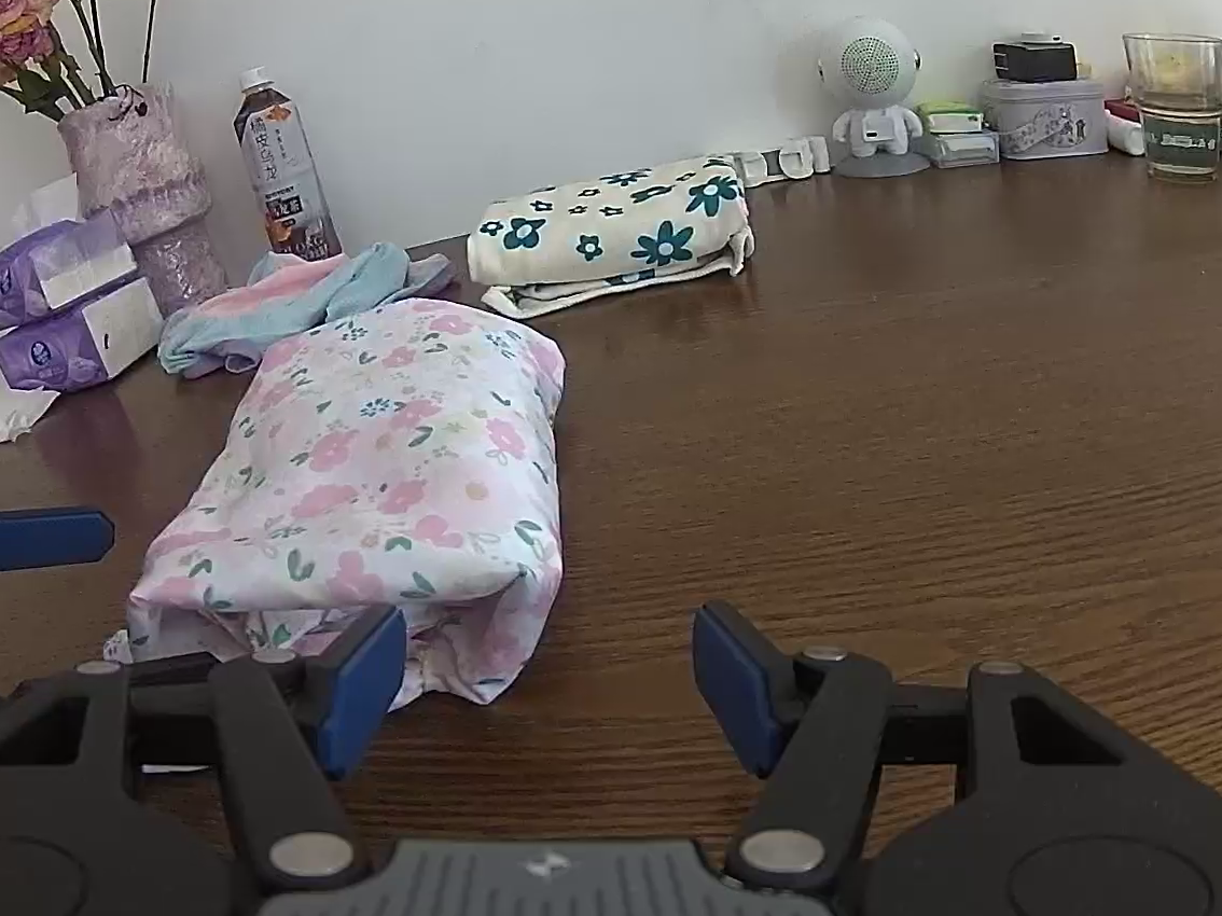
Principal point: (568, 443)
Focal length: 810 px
<question>What are the coordinates, in millimetres, of the small white robot-shaped speaker in a camera-centered frame with axes x forward, y left, z up?</question>
<answer>561, -256, 284</answer>
